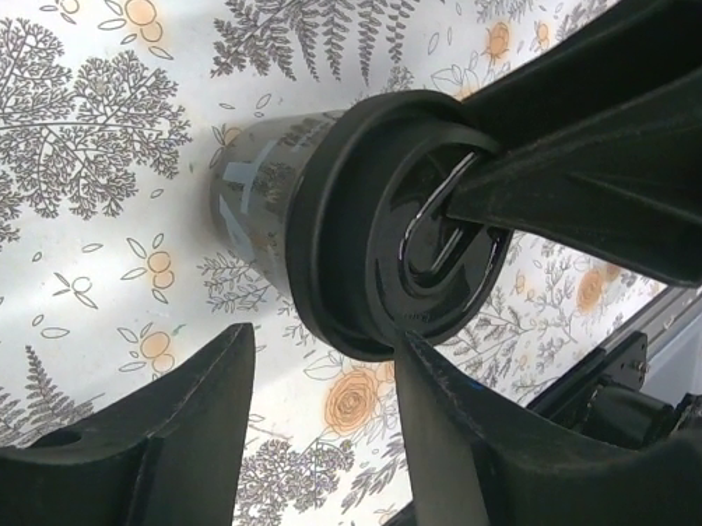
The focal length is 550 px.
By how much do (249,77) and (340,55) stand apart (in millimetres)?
51

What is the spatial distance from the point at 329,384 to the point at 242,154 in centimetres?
14.6

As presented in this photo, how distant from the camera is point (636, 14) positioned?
162 millimetres

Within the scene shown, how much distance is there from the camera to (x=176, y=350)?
240mm

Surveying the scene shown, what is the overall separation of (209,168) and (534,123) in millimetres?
130

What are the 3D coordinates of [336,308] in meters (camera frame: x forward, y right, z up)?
(0.157, -0.004, -0.013)

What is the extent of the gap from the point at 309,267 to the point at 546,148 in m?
0.074

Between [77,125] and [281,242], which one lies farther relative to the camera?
[77,125]

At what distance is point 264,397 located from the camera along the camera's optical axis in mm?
277

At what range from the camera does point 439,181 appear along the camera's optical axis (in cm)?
16.5

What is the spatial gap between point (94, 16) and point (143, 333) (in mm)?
123

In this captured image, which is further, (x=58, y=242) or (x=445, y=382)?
(x=58, y=242)

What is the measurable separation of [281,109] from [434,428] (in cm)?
18.8

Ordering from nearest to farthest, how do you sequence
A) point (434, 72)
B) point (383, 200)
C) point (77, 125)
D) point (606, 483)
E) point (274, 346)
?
point (606, 483)
point (383, 200)
point (77, 125)
point (274, 346)
point (434, 72)

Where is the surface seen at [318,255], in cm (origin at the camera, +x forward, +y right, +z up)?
(14.9, -0.9, 0.2)

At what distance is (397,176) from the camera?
0.485ft

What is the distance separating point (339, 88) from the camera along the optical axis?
26.4 centimetres

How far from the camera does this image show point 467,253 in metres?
0.180

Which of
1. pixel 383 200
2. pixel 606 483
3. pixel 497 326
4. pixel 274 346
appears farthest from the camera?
pixel 497 326

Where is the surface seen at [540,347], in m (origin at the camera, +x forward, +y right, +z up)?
(0.443, 0.151, -0.068)

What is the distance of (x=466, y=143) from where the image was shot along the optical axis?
0.526 ft

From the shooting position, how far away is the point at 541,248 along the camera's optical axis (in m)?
0.410

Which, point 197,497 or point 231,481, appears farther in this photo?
point 231,481
